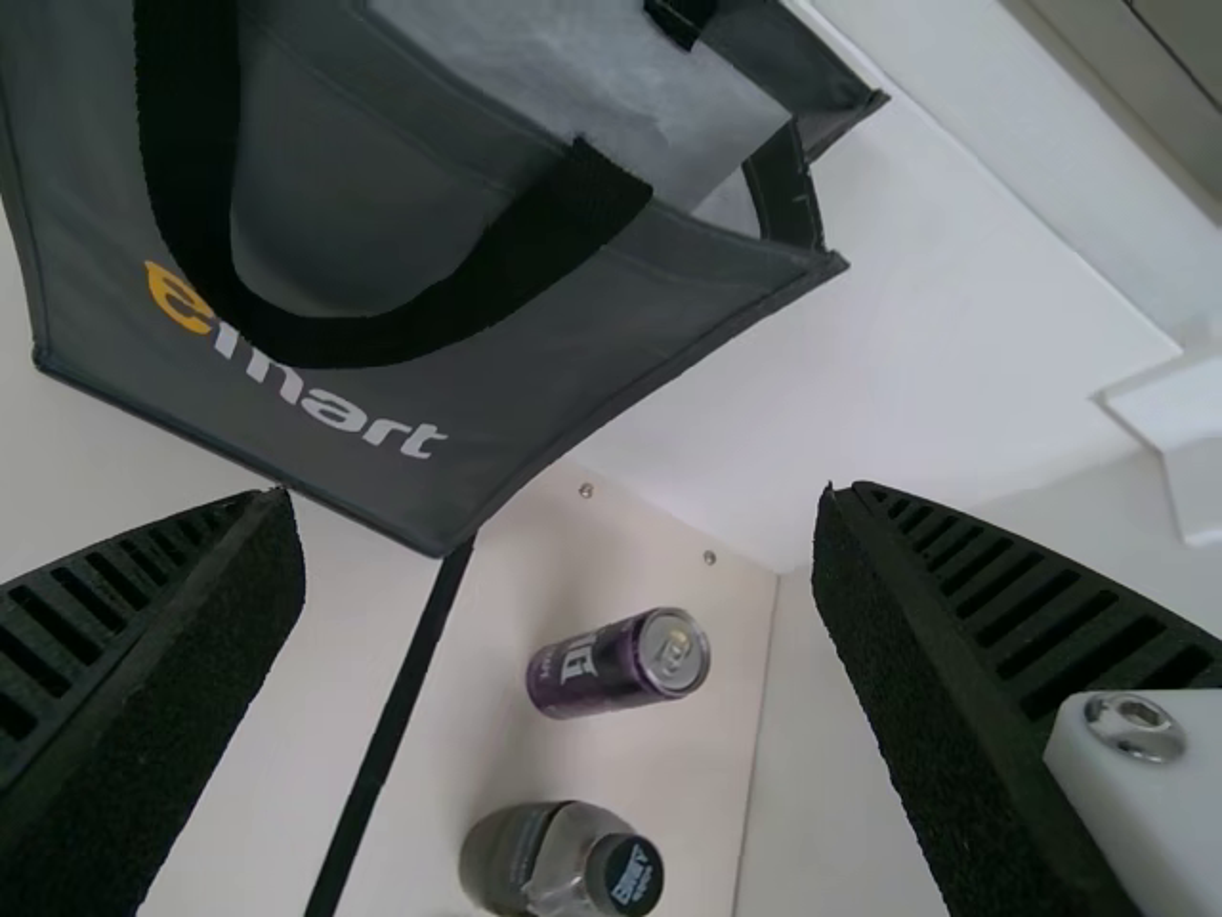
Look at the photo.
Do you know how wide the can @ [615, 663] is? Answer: 5.4 centimetres
